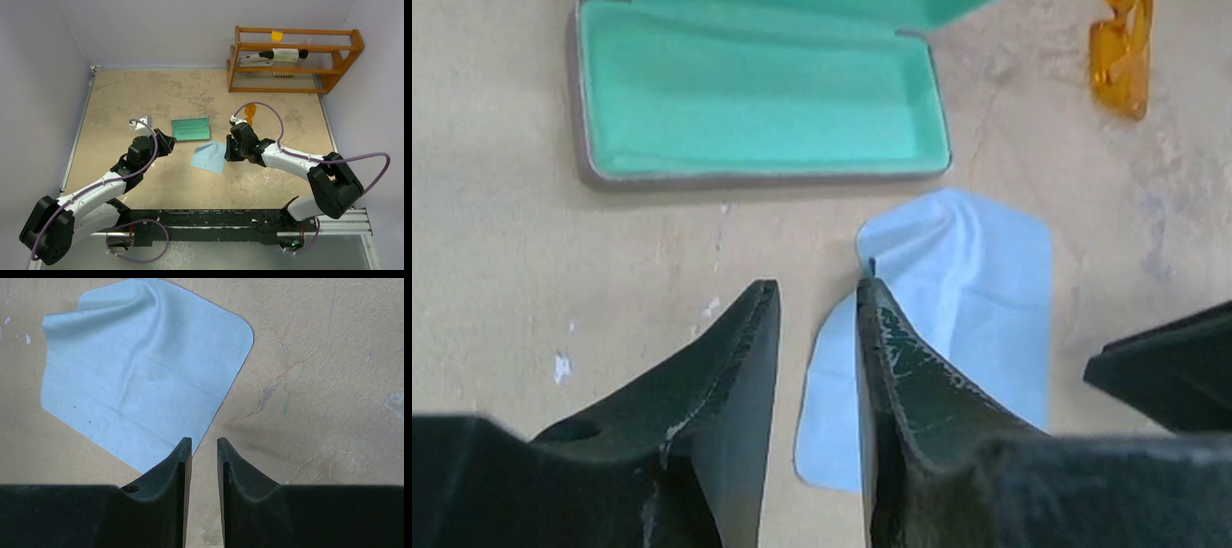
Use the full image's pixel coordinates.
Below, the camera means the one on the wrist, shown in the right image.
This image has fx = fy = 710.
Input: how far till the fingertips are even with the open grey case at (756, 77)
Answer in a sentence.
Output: The open grey case at (756, 77) lies ahead of the gripper tips, along the gripper axis, by 14.0 centimetres.
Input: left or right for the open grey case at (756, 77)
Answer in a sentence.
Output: Aligning the TCP with the open grey case at (756, 77) requires a shift to the left.
